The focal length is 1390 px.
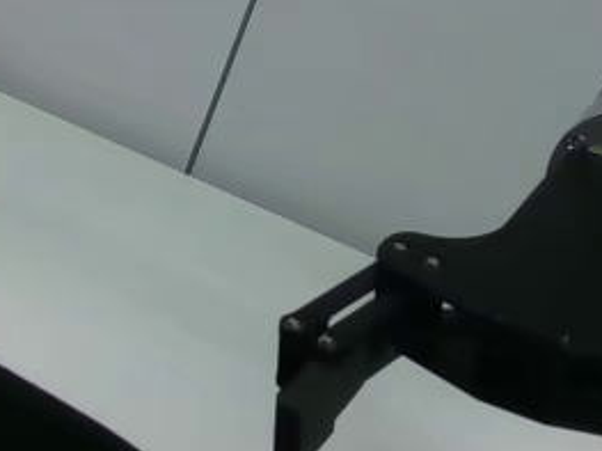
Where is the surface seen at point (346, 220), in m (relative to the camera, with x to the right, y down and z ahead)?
(0.030, -0.003, 0.920)

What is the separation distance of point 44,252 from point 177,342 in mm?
90

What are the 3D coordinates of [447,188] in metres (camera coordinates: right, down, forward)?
(0.094, -0.024, 0.906)

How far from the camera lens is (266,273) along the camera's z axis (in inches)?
31.18

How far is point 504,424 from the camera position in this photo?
2.371 feet

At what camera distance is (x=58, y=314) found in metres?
0.634

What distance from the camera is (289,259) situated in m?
0.834

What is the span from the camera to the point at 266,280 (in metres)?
0.784

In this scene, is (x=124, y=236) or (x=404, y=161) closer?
(x=124, y=236)

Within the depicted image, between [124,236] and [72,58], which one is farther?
[72,58]

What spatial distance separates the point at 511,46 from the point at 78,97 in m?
0.289

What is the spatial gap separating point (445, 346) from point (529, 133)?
534 mm

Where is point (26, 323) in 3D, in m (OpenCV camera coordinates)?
(-0.121, 0.044, 0.612)

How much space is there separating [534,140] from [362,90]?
0.112 meters

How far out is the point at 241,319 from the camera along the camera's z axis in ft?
2.343

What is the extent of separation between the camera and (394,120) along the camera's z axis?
2.957 ft

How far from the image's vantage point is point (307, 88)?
0.907m

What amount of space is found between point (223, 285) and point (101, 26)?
25.5cm

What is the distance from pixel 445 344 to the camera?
373 millimetres

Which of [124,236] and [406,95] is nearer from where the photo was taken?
[124,236]

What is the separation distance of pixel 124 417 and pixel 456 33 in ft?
1.334
